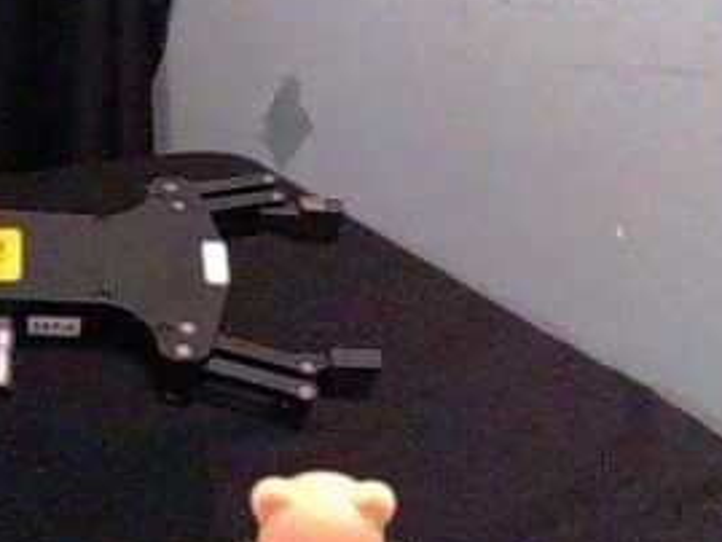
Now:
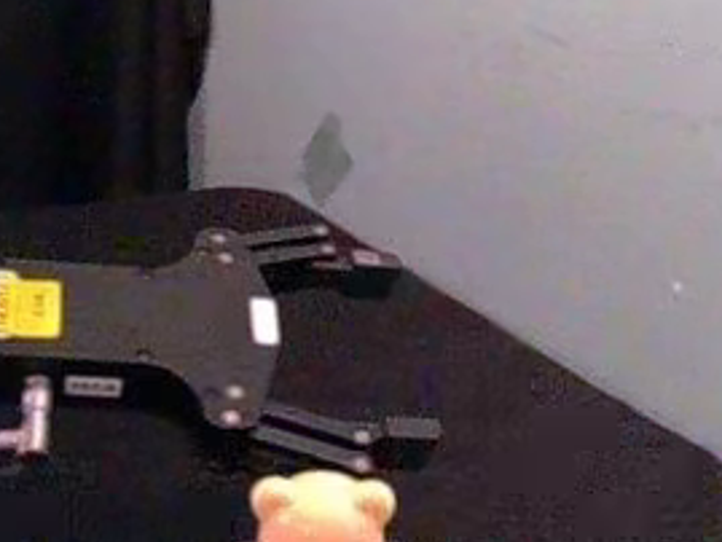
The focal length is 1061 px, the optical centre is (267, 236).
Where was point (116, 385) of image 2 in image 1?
[75, 324]
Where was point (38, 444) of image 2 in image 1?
[2, 379]
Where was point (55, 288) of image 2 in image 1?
[16, 235]
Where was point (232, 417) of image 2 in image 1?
[184, 350]
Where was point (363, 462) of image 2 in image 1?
[309, 390]
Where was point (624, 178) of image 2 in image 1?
[569, 131]
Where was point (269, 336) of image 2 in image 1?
[220, 277]
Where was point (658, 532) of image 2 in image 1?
[602, 465]
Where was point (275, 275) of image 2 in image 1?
[225, 220]
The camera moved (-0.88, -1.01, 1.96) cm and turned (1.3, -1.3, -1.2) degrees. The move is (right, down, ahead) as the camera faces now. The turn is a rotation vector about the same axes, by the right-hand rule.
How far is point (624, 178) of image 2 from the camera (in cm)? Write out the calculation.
Match in image 1: (569, 131)
Lens distortion: small
Without the rotation = (569, 131) rotated by (-1.3, 1.3, 1.2) degrees = (596, 161)
Parallax in x = 596 - 624 = -28 px
Pixels from centre = 596 - 267 = 329 px
Depth = (focal length * move right - pixels from centre * move ahead) / parallax = (1061 * (-0.88) - 329 * 1.96) / (-28) = (-933.68 - 644.84) / (-28) = -1578.52 / (-28) = 56.4 cm
